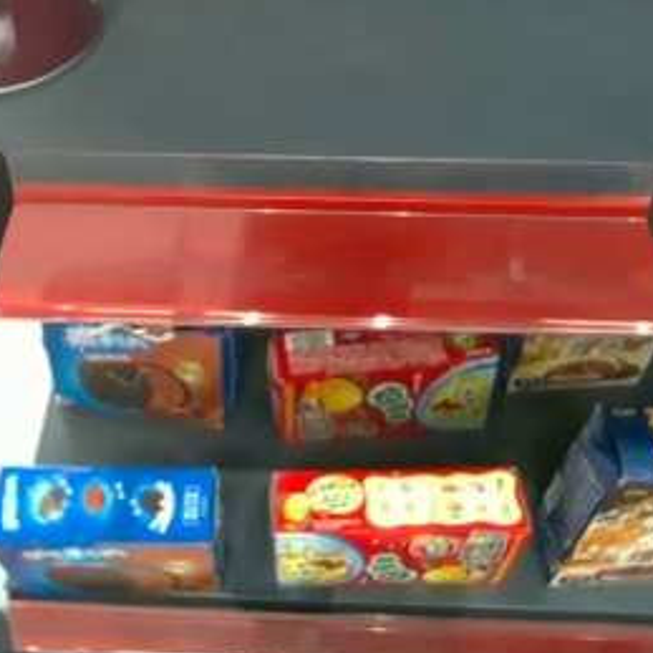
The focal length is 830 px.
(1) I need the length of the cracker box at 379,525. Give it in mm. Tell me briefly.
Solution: Somewhere around 148 mm.
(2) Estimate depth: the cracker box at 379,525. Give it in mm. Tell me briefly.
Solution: 473 mm from the camera.
